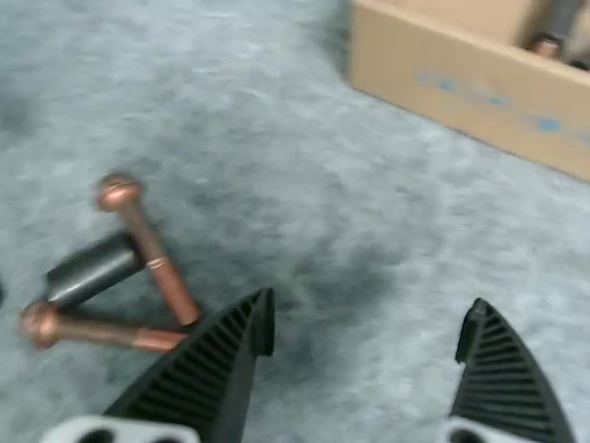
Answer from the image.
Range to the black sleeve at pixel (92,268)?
0.164 metres
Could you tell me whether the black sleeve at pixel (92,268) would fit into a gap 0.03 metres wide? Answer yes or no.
yes
